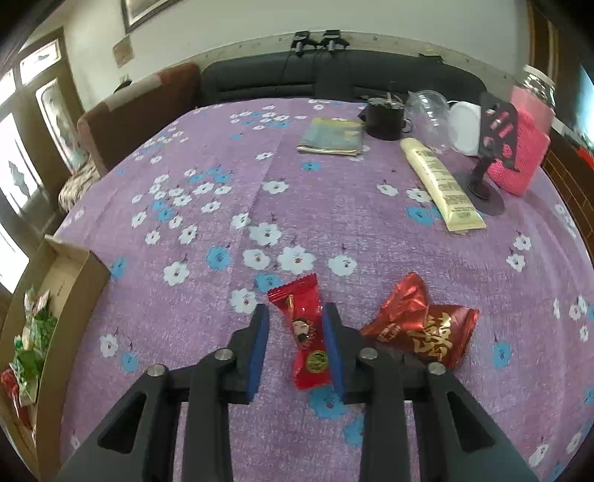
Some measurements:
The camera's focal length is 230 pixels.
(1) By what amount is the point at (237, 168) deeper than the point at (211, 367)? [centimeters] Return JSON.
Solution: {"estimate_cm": 19}
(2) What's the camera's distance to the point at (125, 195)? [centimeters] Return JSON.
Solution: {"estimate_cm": 26}
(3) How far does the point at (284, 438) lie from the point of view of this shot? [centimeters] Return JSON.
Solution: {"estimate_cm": 10}
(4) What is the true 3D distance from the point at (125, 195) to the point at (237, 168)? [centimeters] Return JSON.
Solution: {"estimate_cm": 18}
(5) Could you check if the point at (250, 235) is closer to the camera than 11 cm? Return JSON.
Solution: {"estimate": false}
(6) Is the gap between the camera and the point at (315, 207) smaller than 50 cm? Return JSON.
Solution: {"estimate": true}
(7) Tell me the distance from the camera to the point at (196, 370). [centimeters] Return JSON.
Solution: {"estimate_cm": 7}
